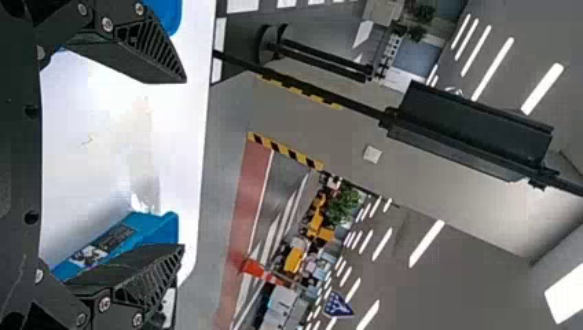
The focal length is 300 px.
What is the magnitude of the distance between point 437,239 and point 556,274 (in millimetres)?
2337

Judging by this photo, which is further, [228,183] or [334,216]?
[334,216]

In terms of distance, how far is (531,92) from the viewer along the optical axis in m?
3.65

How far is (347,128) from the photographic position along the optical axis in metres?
2.48

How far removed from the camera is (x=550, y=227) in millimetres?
2223

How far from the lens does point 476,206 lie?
236.5 centimetres

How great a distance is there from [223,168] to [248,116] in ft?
1.75

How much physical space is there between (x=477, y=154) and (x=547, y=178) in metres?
0.31

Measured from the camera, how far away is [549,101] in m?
3.20

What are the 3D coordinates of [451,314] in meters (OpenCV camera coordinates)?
(1.792, 1.689, 3.308)

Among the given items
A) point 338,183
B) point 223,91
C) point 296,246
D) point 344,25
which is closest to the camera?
point 223,91

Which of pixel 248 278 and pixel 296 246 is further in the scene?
pixel 296 246

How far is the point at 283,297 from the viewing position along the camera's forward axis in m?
8.34

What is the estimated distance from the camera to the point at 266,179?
4.23m

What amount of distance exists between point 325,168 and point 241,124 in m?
0.86

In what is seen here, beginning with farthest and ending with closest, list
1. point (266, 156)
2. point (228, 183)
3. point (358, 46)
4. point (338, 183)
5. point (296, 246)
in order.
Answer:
point (338, 183) → point (296, 246) → point (358, 46) → point (266, 156) → point (228, 183)

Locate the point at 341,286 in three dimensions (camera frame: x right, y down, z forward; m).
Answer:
(1.521, 3.758, 9.066)

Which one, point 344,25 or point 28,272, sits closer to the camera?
point 28,272

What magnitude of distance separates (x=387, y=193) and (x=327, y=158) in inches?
23.55

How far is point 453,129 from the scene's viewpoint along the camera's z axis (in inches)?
59.32

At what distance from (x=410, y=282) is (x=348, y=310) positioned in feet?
3.69

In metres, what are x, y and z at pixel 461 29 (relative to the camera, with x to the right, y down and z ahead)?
(5.538, -4.402, 9.642)

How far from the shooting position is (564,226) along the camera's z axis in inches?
86.00
